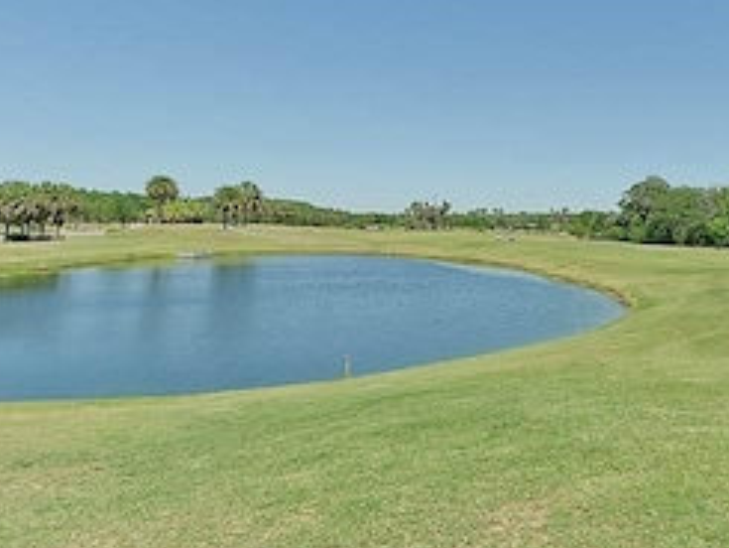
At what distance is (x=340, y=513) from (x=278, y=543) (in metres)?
0.69

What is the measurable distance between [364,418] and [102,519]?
398cm

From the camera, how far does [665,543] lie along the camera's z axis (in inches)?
246

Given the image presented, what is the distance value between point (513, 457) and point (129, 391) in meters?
17.7

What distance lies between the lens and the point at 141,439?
11.8 meters

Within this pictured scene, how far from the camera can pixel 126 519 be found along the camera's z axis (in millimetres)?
8126

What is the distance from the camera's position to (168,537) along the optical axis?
7538 millimetres

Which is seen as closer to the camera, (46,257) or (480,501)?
(480,501)

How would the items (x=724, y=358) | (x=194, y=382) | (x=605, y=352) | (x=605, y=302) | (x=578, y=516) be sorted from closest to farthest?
(x=578, y=516), (x=724, y=358), (x=605, y=352), (x=194, y=382), (x=605, y=302)

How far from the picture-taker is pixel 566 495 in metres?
7.37

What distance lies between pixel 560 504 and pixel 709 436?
2.55 metres

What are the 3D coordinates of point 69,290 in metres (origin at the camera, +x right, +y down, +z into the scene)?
(-17.62, 0.61, 56.68)

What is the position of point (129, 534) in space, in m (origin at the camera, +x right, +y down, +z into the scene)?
(-1.83, 2.09, 7.72)

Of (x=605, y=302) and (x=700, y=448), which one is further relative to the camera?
(x=605, y=302)

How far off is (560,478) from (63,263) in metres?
68.0

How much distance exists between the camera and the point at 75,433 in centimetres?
1262

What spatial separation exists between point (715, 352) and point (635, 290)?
2763 centimetres

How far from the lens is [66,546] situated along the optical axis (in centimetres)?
757

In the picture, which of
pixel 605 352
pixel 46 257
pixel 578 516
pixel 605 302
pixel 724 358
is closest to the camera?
pixel 578 516

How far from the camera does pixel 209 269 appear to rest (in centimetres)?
7728

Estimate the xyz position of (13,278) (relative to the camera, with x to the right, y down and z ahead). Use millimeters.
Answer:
(-22959, -192, 62306)

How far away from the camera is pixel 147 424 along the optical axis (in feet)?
43.0
